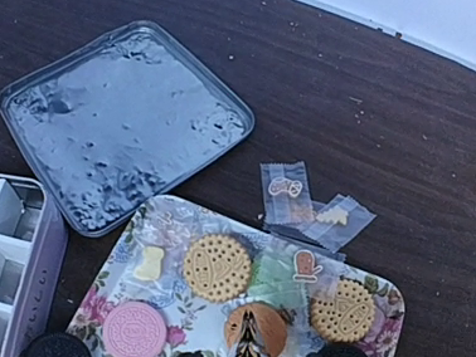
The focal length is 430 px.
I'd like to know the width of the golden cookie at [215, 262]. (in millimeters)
45 mm

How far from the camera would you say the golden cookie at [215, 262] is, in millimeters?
288 mm

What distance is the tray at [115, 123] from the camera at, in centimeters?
37 cm

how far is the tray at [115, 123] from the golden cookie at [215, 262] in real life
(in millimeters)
162 mm

